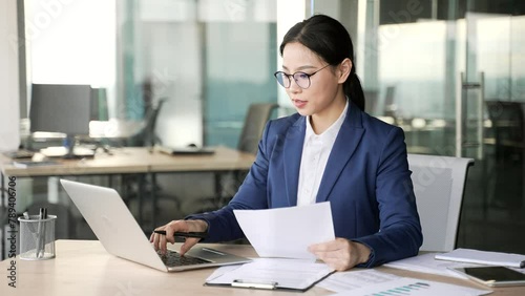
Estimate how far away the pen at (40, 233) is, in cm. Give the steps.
Edges: (42, 207), (38, 258)
Physical size parallel to the image plane ≈ 14.4 cm
Size in the image = √((42 − 38)² + (258 − 207)²) = 51 px
Focal length ≈ 910 px
Distance = focal length × physical size / size in the image = 910 × 14.4 / 51 = 256.9 cm
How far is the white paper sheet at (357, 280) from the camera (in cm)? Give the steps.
Edges: (316, 286), (391, 274)
Physical size parallel to the image plane ≈ 18.5 cm
Size in the image = √((391 − 316)² + (286 − 274)²) = 76 px
Distance = focal length × physical size / size in the image = 910 × 18.5 / 76 = 221.5 cm
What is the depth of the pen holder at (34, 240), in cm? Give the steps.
Edges: (36, 214), (36, 259)
Physical size parallel to the image plane ≈ 12.8 cm
Size in the image = 259 − 214 = 45 px
Distance = focal length × physical size / size in the image = 910 × 12.8 / 45 = 258.8 cm
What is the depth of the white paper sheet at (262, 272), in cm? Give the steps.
Edges: (216, 269), (326, 276)
Physical size parallel to the image plane ≈ 27.6 cm
Size in the image = √((326 − 216)² + (276 − 269)²) = 110 px
Distance = focal length × physical size / size in the image = 910 × 27.6 / 110 = 228.3 cm
